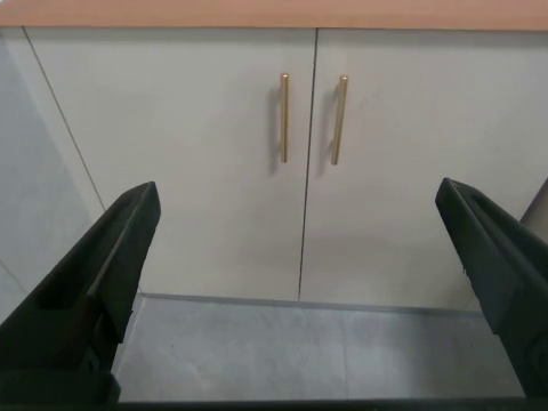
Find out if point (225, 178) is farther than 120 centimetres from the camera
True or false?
False.
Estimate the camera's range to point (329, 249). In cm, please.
The depth is 78.2 centimetres.
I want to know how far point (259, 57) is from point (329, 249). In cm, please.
Around 42.3 centimetres, point to point.
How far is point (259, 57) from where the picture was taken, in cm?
Around 51.3 centimetres.
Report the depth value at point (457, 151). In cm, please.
60.0 centimetres from the camera.
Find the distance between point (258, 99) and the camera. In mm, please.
556 millimetres.
